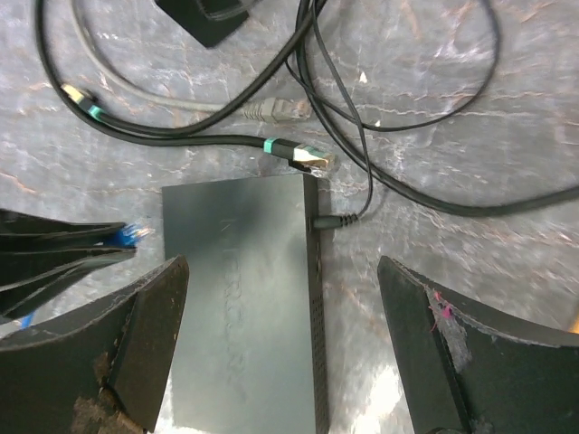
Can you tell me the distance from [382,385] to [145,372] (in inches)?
5.89

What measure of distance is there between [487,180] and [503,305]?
66 mm

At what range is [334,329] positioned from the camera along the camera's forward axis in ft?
0.70

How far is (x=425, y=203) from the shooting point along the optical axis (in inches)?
7.58

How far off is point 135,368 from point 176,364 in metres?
0.15

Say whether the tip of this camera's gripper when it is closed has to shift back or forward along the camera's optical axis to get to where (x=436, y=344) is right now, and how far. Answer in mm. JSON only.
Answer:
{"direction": "back", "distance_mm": 55}

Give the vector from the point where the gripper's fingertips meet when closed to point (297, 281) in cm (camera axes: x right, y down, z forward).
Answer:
(0.7, 1.5, 4.8)

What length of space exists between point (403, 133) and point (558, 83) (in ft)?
0.25

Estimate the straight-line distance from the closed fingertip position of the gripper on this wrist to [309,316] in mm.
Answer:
58

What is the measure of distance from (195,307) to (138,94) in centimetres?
16.4

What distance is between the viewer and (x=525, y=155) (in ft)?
0.58

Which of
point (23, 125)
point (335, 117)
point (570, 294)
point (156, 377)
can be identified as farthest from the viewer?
point (23, 125)

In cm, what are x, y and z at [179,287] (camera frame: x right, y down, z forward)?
(-4.2, 2.7, 13.8)

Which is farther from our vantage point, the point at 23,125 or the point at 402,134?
the point at 23,125

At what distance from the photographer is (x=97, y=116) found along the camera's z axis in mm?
273

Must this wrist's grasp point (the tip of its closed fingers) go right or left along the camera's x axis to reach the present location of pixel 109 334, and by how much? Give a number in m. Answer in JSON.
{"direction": "left", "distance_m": 0.041}

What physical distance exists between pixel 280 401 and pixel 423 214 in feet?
0.44

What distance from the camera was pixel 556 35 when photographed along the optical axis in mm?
172

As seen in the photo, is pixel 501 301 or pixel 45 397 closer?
pixel 45 397

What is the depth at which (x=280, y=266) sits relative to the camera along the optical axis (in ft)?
0.66

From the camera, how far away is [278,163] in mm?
228

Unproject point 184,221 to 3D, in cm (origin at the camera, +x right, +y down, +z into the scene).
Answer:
(-6.6, 0.2, 22.5)

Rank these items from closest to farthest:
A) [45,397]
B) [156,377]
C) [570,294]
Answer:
[45,397]
[156,377]
[570,294]

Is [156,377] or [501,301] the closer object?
[156,377]

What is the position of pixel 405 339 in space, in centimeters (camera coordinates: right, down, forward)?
(3.9, 4.1, 11.8)

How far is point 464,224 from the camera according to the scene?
7.41 inches

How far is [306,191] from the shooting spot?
199 mm
